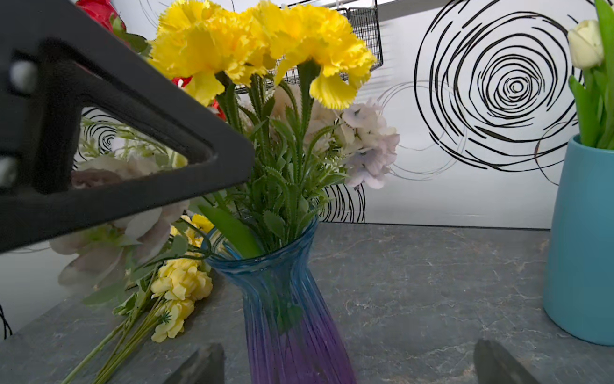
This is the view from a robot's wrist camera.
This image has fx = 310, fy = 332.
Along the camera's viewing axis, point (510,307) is 0.397 metres out.
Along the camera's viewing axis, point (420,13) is 0.515 metres out.
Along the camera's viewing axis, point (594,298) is 0.303 metres out.
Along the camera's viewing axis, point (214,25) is 0.178 metres out.
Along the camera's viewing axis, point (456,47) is 0.509 metres out.
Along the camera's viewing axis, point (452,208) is 0.622 metres out.
